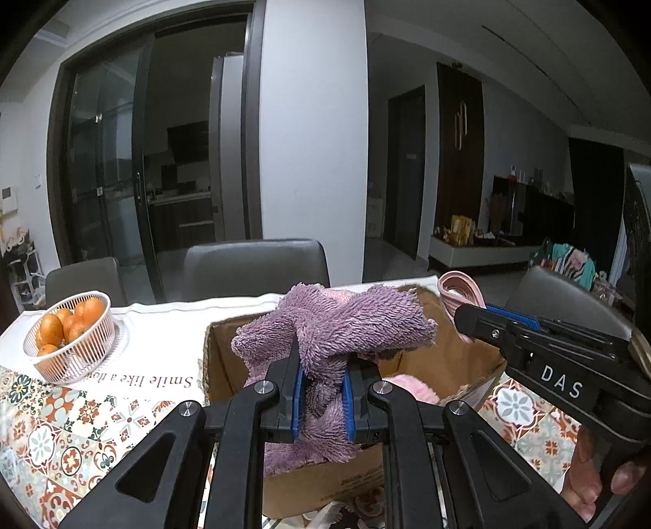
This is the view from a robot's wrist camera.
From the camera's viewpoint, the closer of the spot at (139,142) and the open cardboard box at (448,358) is the open cardboard box at (448,358).
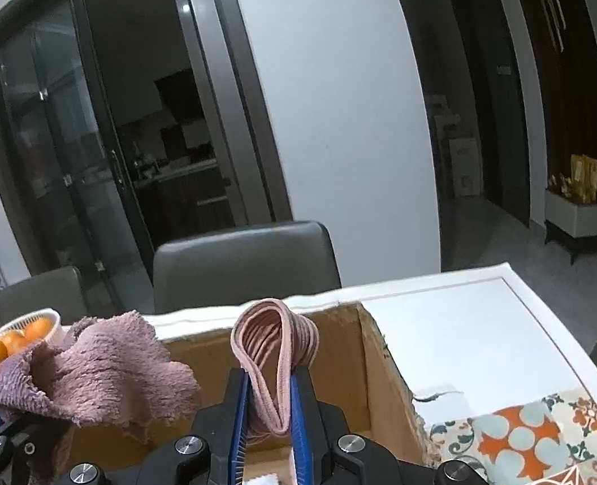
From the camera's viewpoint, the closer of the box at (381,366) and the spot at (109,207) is the box at (381,366).
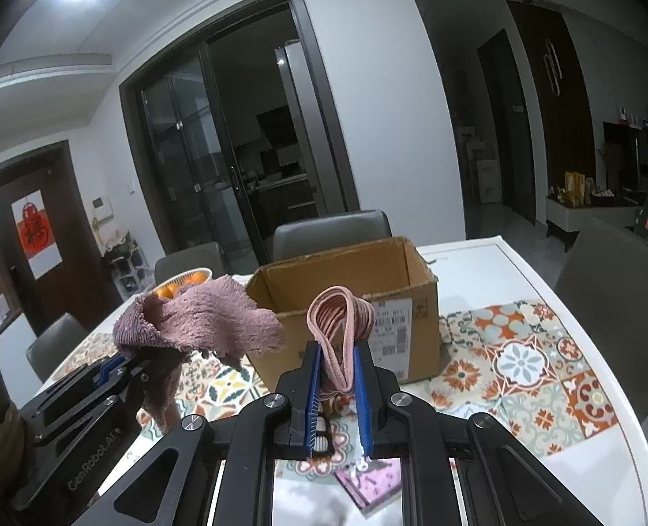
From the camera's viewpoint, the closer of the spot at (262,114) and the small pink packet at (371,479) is the small pink packet at (371,479).
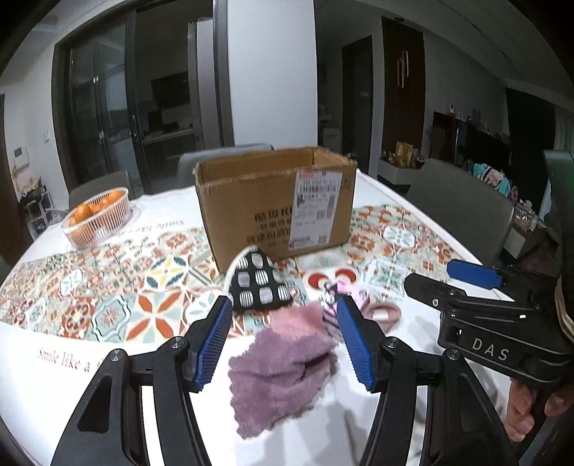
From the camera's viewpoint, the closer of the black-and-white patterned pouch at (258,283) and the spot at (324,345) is the spot at (324,345).
